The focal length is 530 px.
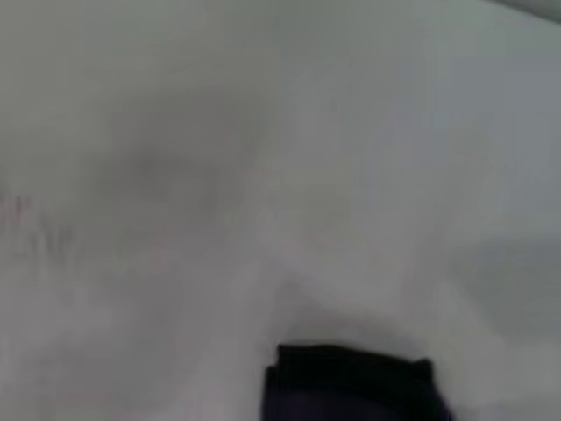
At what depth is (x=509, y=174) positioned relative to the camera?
12.68 inches

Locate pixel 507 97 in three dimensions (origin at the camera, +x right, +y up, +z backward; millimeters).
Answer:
(141, 73, -342)

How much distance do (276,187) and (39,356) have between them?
0.155 metres

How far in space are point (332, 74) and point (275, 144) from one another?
0.205 feet

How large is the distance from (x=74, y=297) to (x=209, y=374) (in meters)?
0.085

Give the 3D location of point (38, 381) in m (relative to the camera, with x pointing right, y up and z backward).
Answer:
(-0.127, -0.087, -0.273)

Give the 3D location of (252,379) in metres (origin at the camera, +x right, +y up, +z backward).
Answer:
(-0.017, -0.086, -0.275)

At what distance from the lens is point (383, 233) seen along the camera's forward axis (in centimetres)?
30.5

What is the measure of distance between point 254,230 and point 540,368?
0.559ft

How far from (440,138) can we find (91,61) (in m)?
0.226

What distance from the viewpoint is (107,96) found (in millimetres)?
332

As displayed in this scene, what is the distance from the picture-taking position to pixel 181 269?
292mm

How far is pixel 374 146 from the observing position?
32.7 centimetres

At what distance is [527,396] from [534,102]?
0.591ft

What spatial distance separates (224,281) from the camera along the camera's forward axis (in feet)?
0.950

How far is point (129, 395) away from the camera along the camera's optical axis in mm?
270

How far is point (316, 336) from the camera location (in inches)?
11.15

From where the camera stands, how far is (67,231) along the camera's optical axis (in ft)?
0.997
